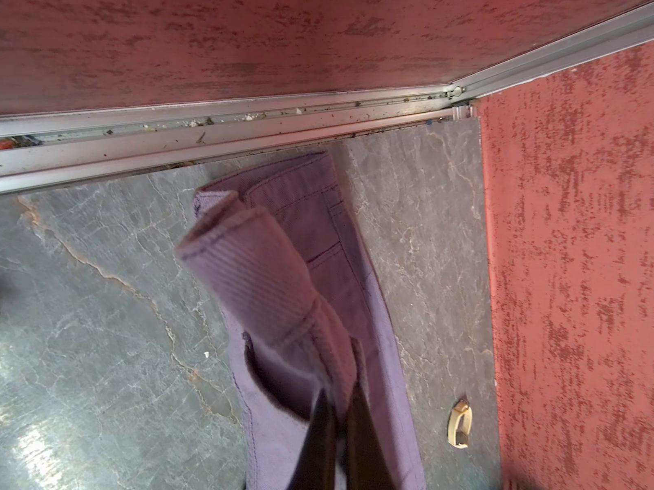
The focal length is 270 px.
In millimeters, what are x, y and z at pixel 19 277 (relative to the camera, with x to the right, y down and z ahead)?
(-204, 20, 194)

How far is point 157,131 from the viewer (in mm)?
269

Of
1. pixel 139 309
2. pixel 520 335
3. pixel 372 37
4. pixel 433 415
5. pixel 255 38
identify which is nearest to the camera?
pixel 255 38

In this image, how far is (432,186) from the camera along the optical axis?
40.6cm

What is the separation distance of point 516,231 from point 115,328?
57.4 centimetres

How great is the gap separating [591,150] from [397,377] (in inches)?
15.84

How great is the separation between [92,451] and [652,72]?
2.170ft

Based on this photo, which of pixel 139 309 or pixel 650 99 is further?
pixel 650 99

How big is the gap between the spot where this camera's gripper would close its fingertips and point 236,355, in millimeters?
207

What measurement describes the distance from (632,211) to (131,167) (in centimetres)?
58.1

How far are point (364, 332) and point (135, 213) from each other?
0.26 meters

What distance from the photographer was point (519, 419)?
58.7 cm

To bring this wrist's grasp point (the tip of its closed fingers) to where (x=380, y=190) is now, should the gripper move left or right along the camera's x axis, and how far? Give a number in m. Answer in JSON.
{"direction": "right", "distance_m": 0.066}

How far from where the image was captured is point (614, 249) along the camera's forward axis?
0.37m

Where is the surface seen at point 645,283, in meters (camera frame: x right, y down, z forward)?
(0.437, 0.049, 0.356)

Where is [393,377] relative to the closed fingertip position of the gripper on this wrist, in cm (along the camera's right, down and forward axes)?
(9.0, 12.2, 28.6)

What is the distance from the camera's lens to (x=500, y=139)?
45.8 centimetres

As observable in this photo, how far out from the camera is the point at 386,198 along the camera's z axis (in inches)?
14.15

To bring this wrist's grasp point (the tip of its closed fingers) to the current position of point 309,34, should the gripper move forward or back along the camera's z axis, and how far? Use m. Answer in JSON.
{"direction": "forward", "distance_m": 0.090}

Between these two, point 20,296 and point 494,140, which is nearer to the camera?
point 20,296

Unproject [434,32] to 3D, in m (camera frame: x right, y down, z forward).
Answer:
(0.090, -0.166, 0.225)

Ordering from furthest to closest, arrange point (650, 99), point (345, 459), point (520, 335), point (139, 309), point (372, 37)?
point (520, 335)
point (650, 99)
point (139, 309)
point (372, 37)
point (345, 459)

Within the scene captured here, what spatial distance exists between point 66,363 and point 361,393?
0.780 ft

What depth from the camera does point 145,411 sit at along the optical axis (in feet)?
0.79

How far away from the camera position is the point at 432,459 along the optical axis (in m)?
0.48

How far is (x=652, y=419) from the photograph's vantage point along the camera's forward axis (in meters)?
0.39
